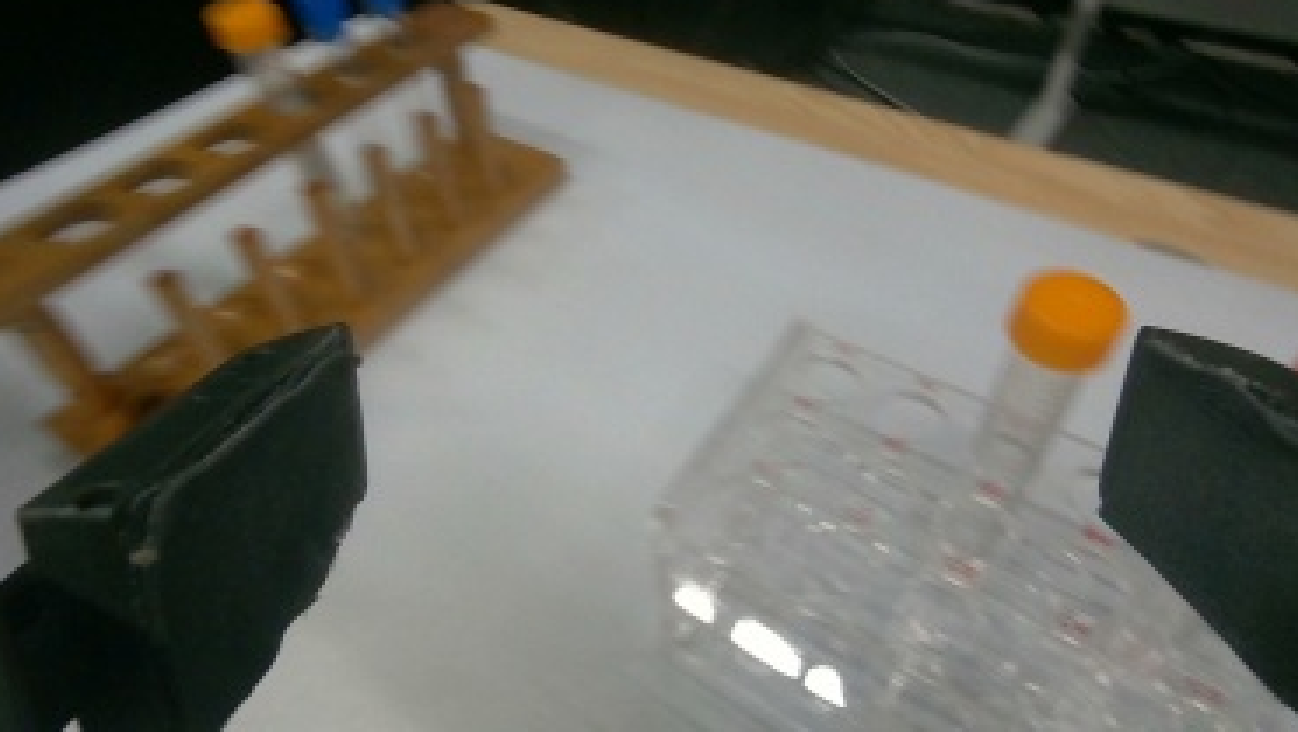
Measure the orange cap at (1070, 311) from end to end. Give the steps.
Real size: about 2.1 cm
Edges: (1042, 362), (1091, 276)
Size in the image = sqrt((1091 - 1042)^2 + (362 - 276)^2) = 99 px
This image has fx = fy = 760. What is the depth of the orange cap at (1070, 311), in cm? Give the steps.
Depth = focal length * real size / size in the image = 760 * 2.1 / 99 = 16.1 cm
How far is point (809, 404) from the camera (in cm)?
20.2
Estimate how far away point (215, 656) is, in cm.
6.1
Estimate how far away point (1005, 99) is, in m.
1.662
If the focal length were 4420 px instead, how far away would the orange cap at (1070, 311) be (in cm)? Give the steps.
Depth = focal length * real size / size in the image = 4420 * 2.1 / 99 = 93.8 cm
